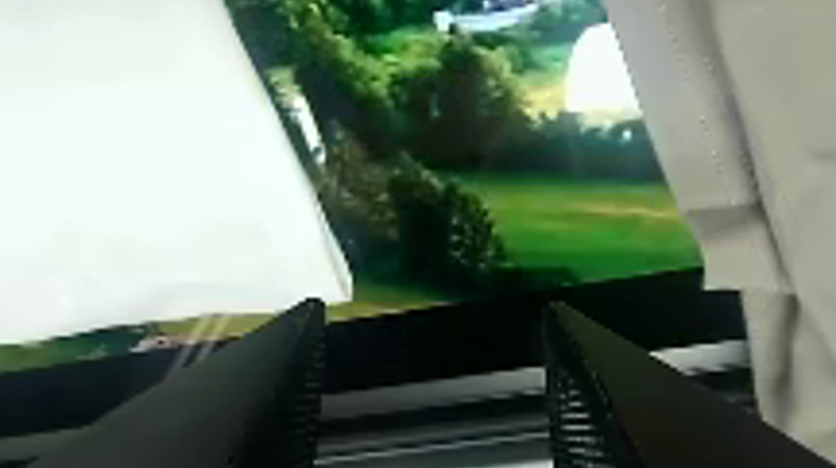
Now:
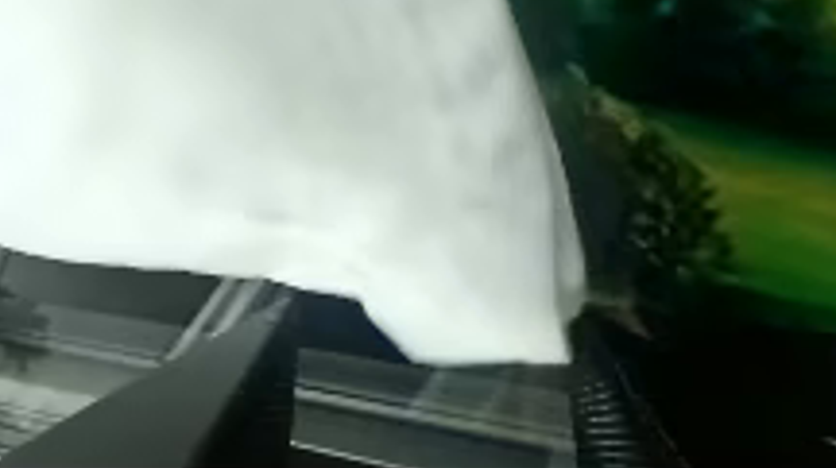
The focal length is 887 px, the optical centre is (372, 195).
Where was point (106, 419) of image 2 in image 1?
on the gripper
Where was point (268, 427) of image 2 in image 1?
on the gripper
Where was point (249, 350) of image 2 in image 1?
on the gripper
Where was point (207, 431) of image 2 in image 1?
on the gripper
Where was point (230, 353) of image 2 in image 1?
on the gripper
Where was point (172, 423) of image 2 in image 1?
on the gripper
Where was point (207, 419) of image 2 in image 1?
on the gripper
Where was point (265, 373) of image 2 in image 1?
on the gripper
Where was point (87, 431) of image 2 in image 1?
on the gripper
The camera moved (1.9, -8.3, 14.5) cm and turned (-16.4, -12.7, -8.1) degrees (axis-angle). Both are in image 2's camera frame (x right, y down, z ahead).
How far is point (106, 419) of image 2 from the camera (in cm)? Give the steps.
Same point in image 1: it moves with the camera, so can't triangulate
Estimated depth ≈ 11.3 cm
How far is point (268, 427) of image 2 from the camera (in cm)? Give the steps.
Same point in image 1: it moves with the camera, so can't triangulate
Estimated depth ≈ 14.8 cm
